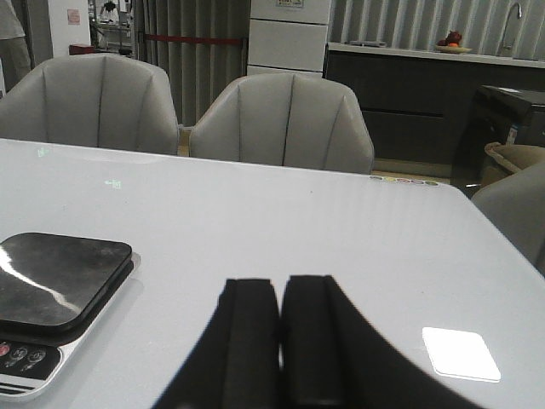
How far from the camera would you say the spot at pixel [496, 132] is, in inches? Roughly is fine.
The camera is 69 in from the spot at pixel [496, 132].
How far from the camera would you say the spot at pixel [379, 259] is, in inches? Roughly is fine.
The camera is 22 in from the spot at pixel [379, 259].
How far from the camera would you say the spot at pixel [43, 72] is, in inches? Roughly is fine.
The camera is 45 in from the spot at pixel [43, 72].
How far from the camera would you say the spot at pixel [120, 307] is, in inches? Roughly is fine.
The camera is 16 in from the spot at pixel [120, 307].
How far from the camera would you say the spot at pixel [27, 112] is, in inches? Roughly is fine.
The camera is 44 in from the spot at pixel [27, 112].
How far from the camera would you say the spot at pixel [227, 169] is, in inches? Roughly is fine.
The camera is 33 in from the spot at pixel [227, 169].
